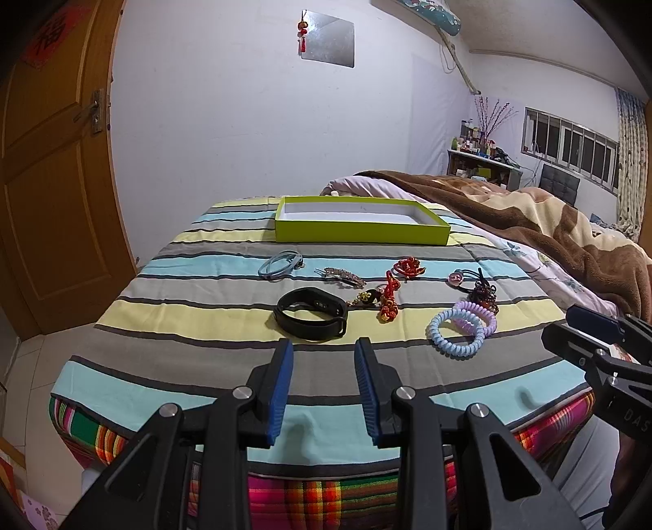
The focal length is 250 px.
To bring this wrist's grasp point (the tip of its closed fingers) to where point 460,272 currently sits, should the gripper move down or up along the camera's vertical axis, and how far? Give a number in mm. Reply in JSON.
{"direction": "up", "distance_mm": 45}

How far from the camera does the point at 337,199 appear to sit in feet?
1.576

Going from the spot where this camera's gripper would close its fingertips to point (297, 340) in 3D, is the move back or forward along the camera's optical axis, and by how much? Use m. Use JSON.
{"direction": "forward", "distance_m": 0.073}

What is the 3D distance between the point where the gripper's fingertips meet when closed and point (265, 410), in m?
0.063

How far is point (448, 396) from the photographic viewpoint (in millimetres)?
151

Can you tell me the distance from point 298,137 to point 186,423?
1.537m

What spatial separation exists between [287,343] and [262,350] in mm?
88

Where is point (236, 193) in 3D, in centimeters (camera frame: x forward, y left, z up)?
(128.8, 47.9, 48.8)

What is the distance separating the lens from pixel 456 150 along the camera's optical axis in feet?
6.782

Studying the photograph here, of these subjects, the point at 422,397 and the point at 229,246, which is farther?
the point at 229,246

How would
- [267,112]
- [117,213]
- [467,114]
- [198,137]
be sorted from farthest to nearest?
[467,114]
[267,112]
[198,137]
[117,213]

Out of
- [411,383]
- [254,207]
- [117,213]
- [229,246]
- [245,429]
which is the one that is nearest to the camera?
[245,429]

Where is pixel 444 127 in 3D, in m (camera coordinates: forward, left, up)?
(1.915, -1.202, 1.499)

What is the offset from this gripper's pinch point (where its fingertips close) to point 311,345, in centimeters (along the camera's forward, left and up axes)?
(6.8, 0.9, -1.8)

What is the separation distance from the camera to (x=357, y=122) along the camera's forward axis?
1.452m

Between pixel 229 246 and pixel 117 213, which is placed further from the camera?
pixel 117 213

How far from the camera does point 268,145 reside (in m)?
1.247

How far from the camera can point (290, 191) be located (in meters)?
1.464

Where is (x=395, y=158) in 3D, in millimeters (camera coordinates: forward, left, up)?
(1777, -579, 970)

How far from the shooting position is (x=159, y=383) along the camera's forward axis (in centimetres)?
15.0

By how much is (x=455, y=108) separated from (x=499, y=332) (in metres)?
2.745

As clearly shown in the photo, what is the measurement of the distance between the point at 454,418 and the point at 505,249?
23.95 inches

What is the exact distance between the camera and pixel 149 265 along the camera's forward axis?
0.977 ft

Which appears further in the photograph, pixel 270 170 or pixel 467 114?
pixel 467 114

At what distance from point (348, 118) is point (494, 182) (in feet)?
5.435

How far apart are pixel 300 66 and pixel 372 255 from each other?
1.427 metres

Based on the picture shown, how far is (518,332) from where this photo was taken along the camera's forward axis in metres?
0.206
